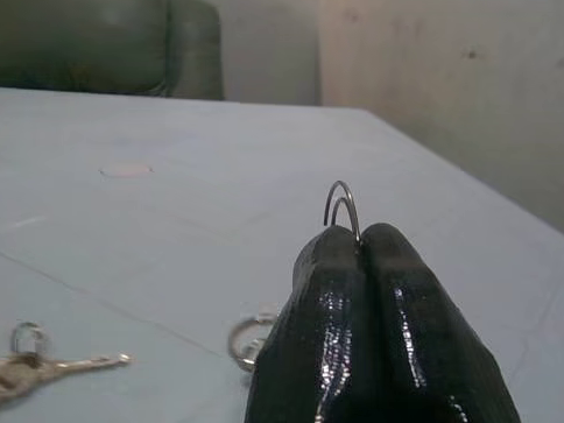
| Distance (the surface at (506, 295), the surface at (159, 371)) (cm) | 23 |
| nearer of the surface at (60, 338) and the surface at (83, 202) | surface at (60, 338) |
| farther object (the surface at (506, 295) | the surface at (159, 371)) | surface at (506, 295) |
| the surface at (245, 337) depth estimate (cm) | 26 |
| foreground pick, the surface at (126, 322) vs the surface at (476, 198) | surface at (126, 322) |
